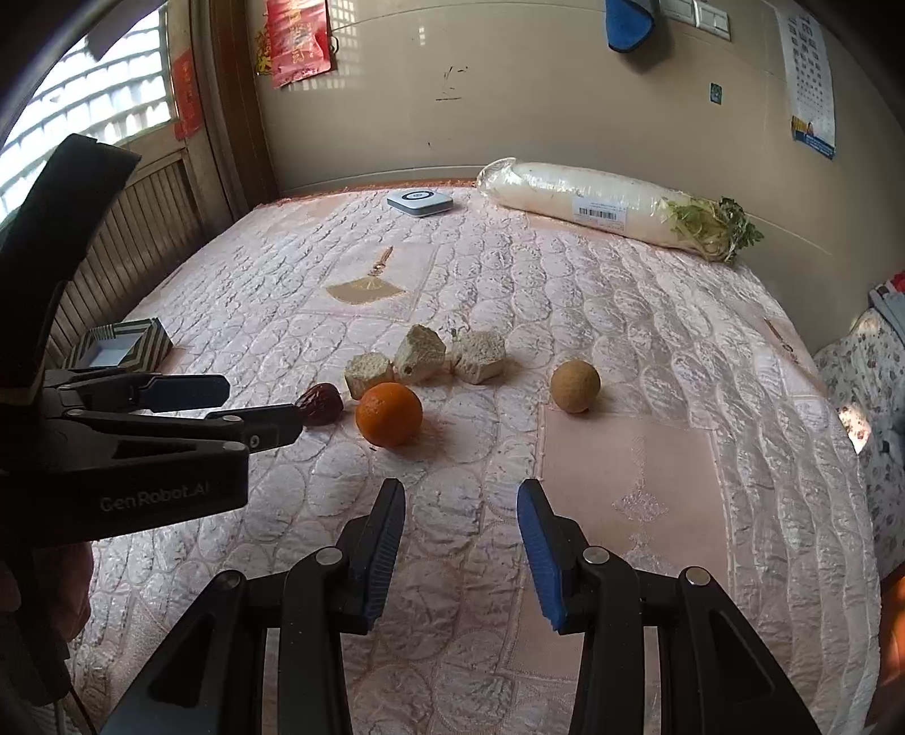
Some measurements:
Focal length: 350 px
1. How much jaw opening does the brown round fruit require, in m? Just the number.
0.026
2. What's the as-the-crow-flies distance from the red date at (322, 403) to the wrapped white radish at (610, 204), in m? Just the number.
0.334
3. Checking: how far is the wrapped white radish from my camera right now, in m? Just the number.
0.296
